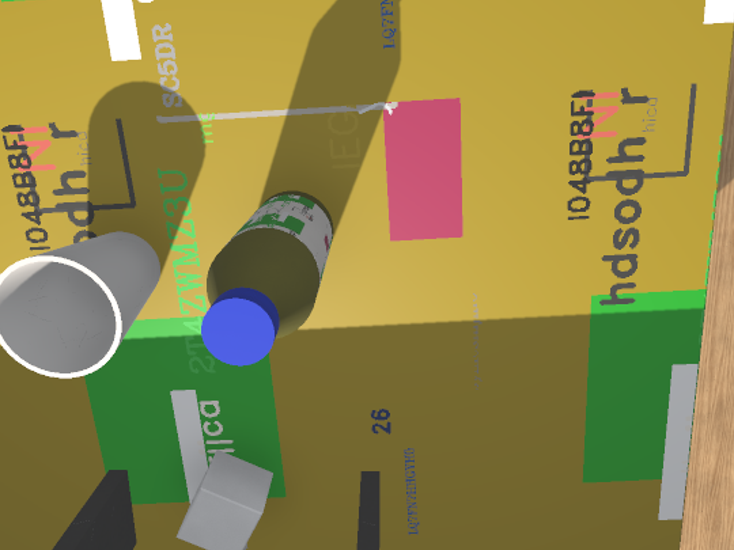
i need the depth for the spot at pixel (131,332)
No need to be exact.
Measured from the camera, the spot at pixel (131,332) is 0.44 metres away.
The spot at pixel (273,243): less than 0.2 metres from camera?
no
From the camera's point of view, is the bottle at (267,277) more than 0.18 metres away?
yes
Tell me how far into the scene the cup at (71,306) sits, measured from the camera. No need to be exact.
The z-distance from the camera to the cup at (71,306) is 0.40 metres.
